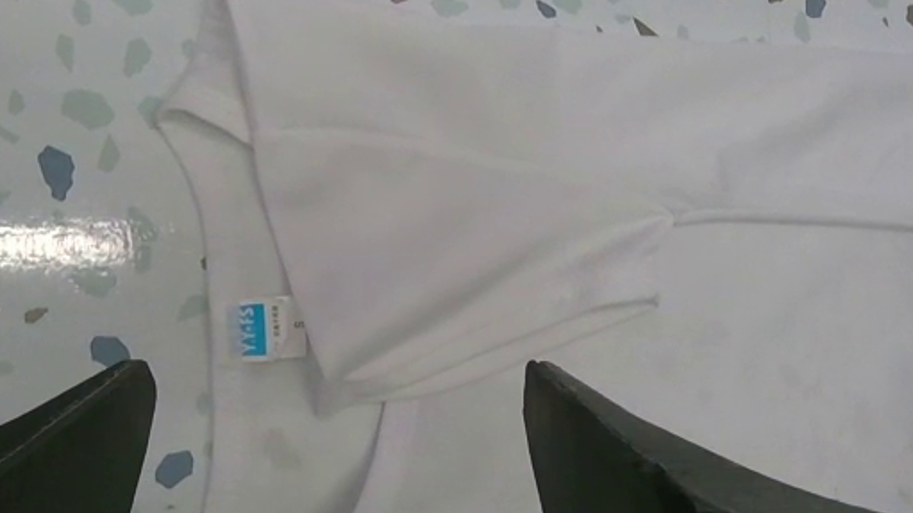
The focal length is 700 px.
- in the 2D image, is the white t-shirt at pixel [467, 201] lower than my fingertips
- No.
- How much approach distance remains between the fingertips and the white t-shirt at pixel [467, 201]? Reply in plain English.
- Still 14.3 centimetres.
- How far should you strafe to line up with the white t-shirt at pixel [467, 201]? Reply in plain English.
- It comes to 5.0 centimetres to the right.
